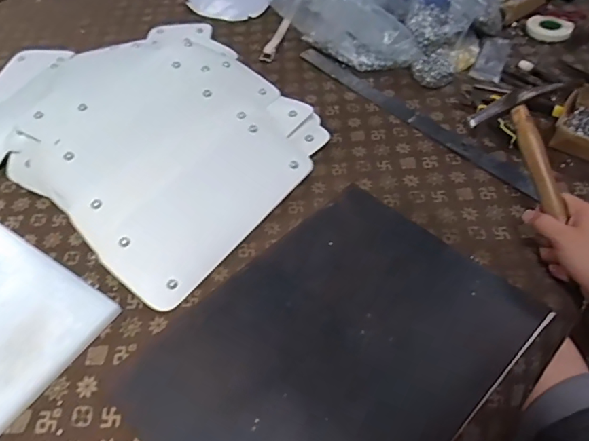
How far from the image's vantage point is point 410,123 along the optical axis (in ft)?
2.48

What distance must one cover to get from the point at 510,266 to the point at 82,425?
503 mm

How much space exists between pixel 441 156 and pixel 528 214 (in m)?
0.17

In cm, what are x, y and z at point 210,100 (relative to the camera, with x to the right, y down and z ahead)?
(-11.7, -16.8, 68.4)

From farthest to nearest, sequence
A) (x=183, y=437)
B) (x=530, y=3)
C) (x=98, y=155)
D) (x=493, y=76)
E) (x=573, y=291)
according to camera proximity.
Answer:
(x=530, y=3)
(x=493, y=76)
(x=98, y=155)
(x=573, y=291)
(x=183, y=437)

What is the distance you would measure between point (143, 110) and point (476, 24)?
0.60m

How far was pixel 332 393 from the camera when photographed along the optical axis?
49.3 cm

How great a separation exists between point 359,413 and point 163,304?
0.829 ft

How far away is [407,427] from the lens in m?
0.47

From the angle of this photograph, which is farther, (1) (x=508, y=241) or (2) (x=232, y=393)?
(1) (x=508, y=241)

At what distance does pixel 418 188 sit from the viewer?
0.67 metres

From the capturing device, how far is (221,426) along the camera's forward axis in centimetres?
48.3

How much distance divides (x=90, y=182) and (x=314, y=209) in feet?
0.94

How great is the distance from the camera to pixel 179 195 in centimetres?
63.4

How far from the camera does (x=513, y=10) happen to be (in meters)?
0.97

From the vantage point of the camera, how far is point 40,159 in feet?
2.16

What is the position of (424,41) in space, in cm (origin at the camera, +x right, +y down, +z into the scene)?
(22.8, -31.3, 84.9)

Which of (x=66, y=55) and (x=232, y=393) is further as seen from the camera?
(x=66, y=55)

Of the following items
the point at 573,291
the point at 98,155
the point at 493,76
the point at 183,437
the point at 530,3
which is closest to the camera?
the point at 183,437

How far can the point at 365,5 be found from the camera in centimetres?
77.6

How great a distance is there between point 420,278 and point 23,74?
0.77m

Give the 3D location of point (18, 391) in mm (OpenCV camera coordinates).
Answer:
(-286, 177, 507)

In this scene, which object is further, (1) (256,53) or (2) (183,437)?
(1) (256,53)
